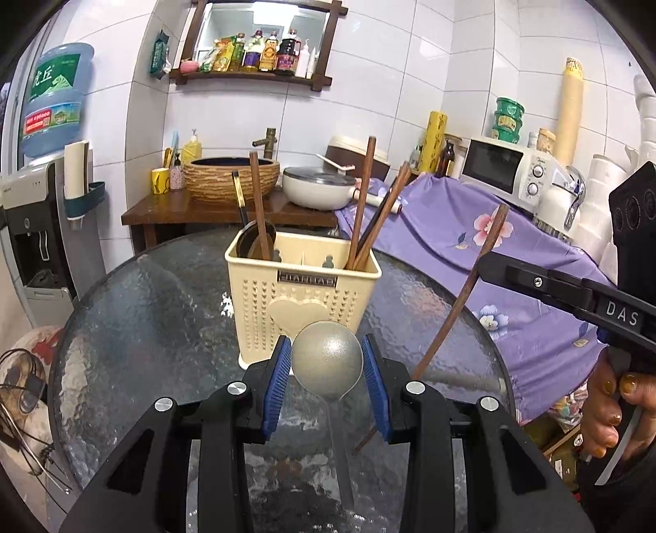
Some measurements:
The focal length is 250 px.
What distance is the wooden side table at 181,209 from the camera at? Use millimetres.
Roughly 741 millimetres.

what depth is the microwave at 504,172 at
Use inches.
Roughly 30.3 inches.

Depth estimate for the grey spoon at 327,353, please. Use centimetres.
Roughly 12.1 centimetres.

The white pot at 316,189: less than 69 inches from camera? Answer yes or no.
Yes.

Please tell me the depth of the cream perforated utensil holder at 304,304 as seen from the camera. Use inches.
Roughly 9.3 inches.

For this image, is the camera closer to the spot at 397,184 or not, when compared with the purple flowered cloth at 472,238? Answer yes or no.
Yes.

